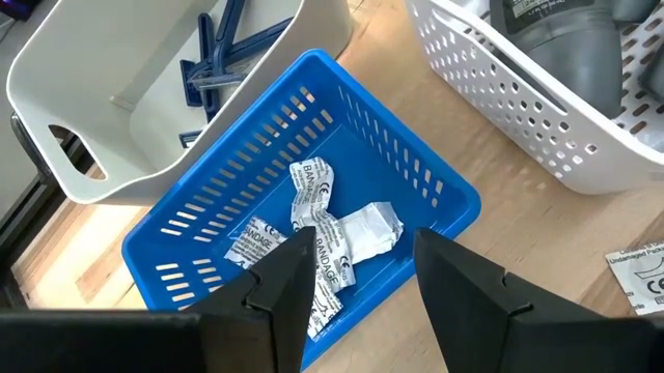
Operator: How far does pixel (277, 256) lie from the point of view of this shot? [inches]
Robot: roughly 3.2 inches
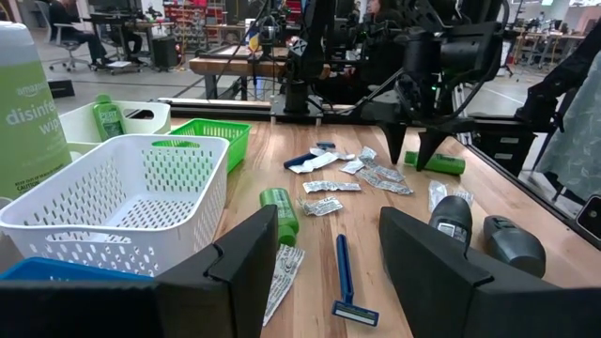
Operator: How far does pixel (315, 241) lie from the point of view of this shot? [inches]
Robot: roughly 13.2 inches
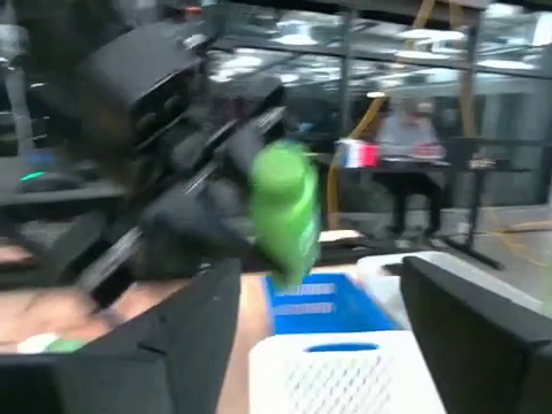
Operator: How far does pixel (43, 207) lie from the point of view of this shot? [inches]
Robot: roughly 31.4 inches
